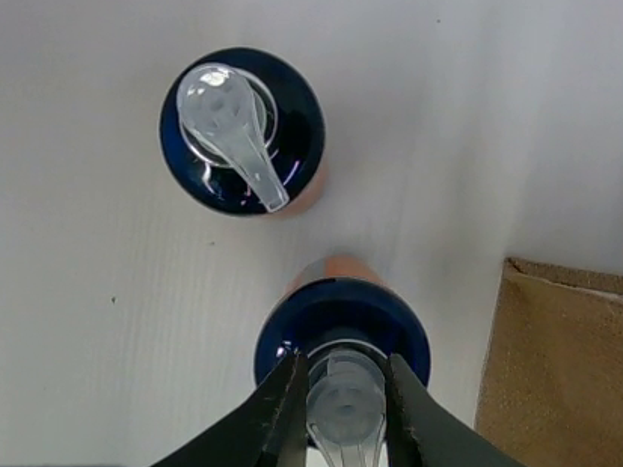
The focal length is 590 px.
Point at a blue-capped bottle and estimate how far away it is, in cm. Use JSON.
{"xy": [243, 127], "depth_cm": 15.3}
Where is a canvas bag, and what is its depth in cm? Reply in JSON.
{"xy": [595, 398], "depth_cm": 22.3}
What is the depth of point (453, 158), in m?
0.331
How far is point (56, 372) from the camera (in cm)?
33.9
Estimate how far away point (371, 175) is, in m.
0.330
